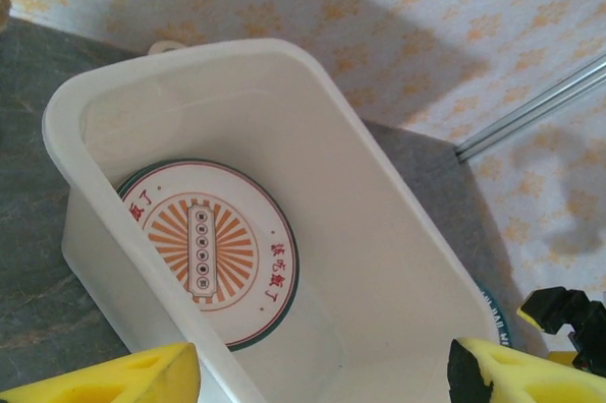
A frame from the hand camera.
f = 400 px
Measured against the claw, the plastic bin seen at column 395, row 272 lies right.
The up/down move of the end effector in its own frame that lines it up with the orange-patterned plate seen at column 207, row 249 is 119 mm down.
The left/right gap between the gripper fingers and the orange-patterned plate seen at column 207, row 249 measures 107 mm to the left.
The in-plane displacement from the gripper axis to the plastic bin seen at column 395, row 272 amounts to 69 mm to the right and 149 mm down.
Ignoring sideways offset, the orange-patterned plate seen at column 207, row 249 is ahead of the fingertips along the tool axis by 244 mm.
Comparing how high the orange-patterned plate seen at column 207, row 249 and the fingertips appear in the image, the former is higher.
